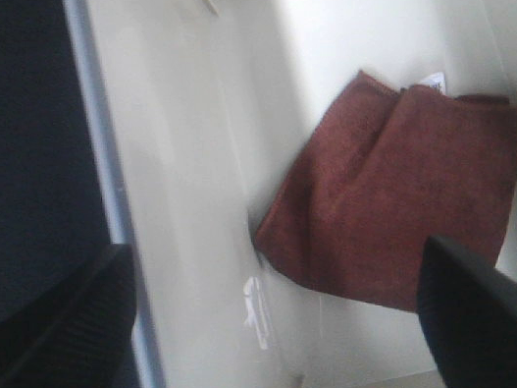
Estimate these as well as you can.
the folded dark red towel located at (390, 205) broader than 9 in no
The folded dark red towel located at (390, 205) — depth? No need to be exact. ~0.34 m
